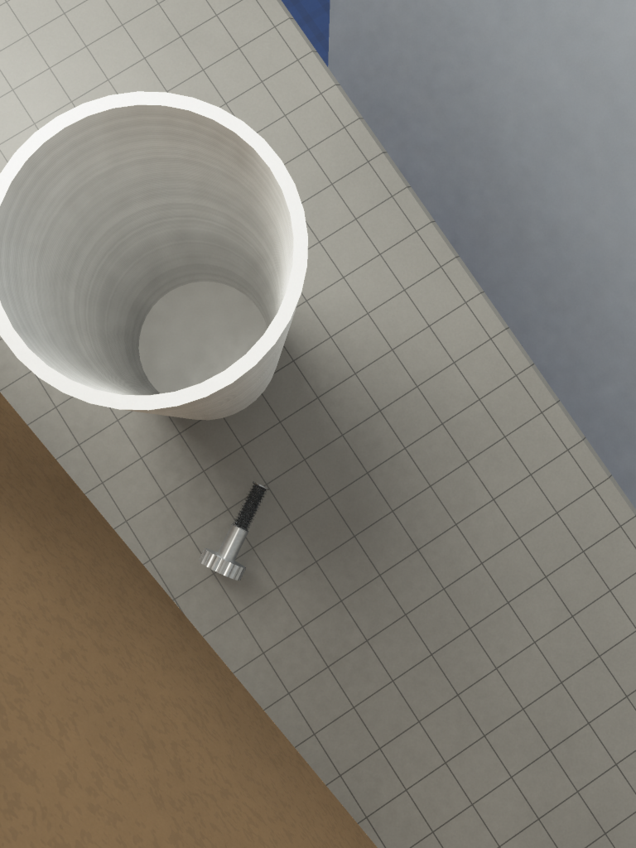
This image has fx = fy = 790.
Checking the cup @ (150, 256) against pixel (132, 193), the farther from the camera turns out to be the cup @ (150, 256).
Depth comparison of pixel (29, 330) and pixel (210, 667): the farther is pixel (210, 667).
Measured from the camera, the bolt @ (234, 538) is 243 millimetres away.
Of the two, pixel (383, 226) and pixel (226, 717), the farther is pixel (383, 226).
From the bolt @ (234, 538) to pixel (132, 193) it is 105 millimetres.
From where the picture was taken, pixel (208, 357) is about 256 millimetres away.
From the viewpoint of this photo, pixel (167, 365) is 256 millimetres away.
